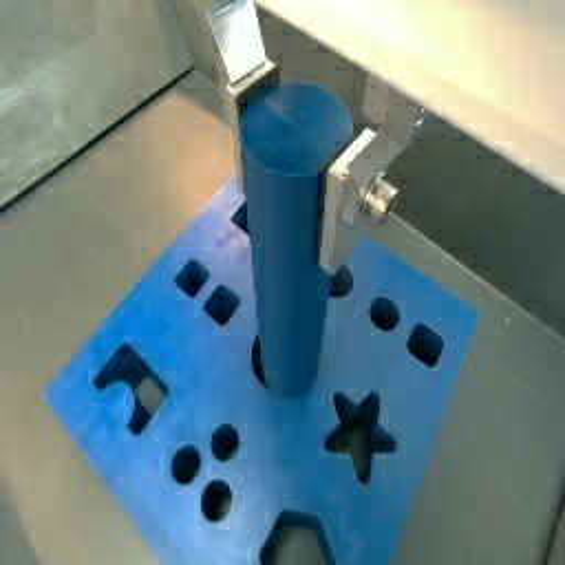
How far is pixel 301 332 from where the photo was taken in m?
0.170

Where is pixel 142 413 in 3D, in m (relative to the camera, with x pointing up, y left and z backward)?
(-0.072, 0.097, -0.249)

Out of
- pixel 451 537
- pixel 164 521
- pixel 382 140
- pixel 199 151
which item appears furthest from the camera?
pixel 199 151

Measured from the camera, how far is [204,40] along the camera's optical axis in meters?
0.460

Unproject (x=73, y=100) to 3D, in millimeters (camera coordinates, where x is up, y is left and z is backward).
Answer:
(168, 249, -421)

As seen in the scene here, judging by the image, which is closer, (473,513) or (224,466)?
(224,466)

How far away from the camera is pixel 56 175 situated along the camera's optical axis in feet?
1.352

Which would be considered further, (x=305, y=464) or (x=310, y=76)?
(x=310, y=76)

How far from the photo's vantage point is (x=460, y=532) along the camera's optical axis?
24.0 cm

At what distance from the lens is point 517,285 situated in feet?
1.022

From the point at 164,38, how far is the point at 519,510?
553 millimetres

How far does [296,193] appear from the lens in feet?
0.372

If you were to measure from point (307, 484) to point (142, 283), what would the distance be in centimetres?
17.2

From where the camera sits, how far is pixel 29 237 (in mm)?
370

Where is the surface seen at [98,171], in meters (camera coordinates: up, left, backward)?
(0.101, 0.215, -0.413)

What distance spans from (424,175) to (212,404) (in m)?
0.249

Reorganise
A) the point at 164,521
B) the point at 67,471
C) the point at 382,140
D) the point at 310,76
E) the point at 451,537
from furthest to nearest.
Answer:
the point at 310,76 > the point at 67,471 > the point at 451,537 > the point at 164,521 > the point at 382,140

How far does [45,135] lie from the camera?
405 mm

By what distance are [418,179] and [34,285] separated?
389 millimetres

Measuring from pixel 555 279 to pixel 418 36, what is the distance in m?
0.293

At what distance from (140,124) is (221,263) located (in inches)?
10.10

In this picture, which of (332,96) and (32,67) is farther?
(32,67)

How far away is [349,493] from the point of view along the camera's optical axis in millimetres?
208
